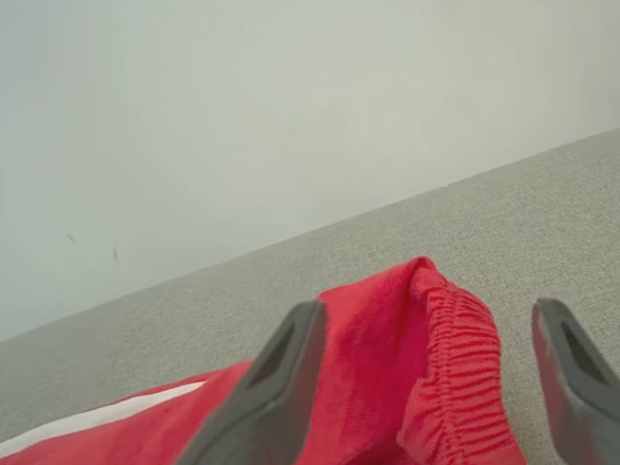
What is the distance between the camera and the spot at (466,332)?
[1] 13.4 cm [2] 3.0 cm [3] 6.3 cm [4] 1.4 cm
1
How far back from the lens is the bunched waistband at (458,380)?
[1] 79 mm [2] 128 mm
2
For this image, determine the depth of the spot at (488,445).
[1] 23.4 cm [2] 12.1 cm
2
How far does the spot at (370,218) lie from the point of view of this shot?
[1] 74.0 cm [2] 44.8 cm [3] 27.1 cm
2
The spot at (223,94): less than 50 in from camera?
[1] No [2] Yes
2
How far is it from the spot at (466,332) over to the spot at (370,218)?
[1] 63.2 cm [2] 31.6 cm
2
